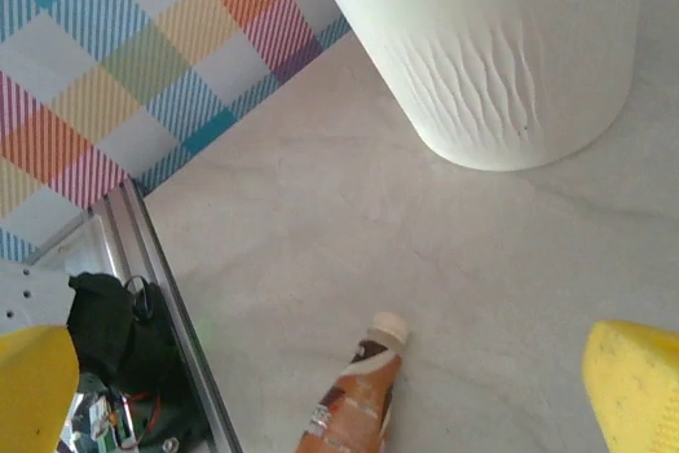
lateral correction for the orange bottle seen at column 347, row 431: right
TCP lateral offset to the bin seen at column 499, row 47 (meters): right: 0.122
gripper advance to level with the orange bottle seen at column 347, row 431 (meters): 0.168
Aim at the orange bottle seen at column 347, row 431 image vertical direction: down
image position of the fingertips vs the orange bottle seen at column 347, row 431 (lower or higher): higher
